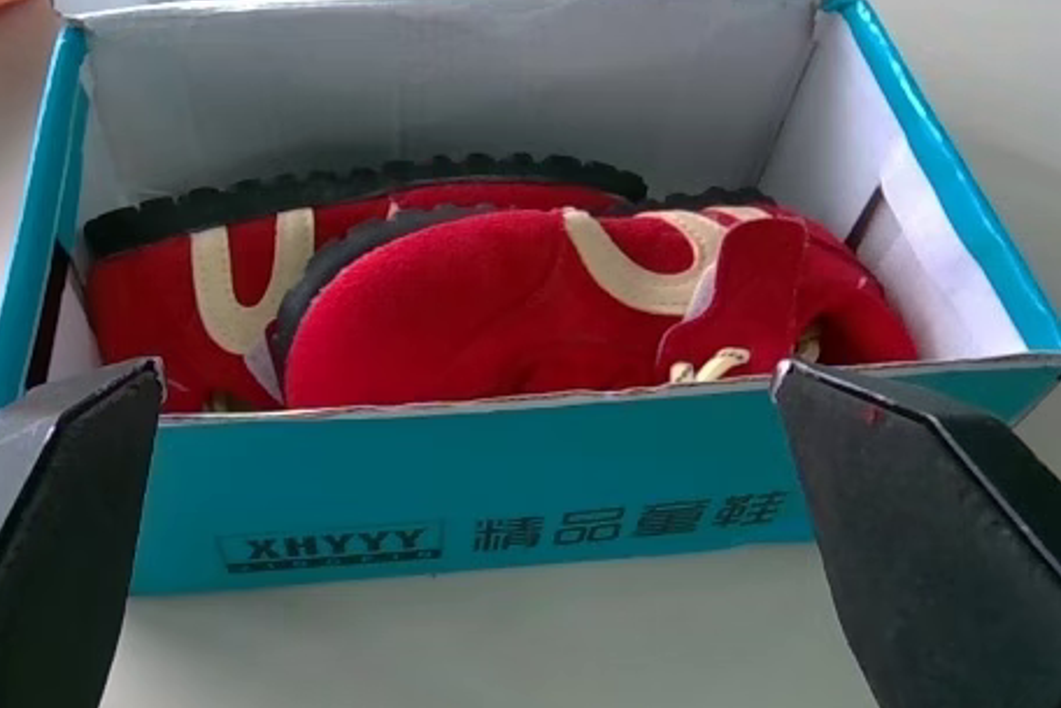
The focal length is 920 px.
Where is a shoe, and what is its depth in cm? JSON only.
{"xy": [438, 308], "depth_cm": 20.6}
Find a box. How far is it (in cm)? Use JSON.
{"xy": [692, 54], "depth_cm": 25.5}
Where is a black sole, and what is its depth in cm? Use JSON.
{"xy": [159, 217], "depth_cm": 23.6}
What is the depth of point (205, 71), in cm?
25.1
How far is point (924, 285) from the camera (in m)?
0.211
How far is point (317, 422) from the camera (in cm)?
17.1
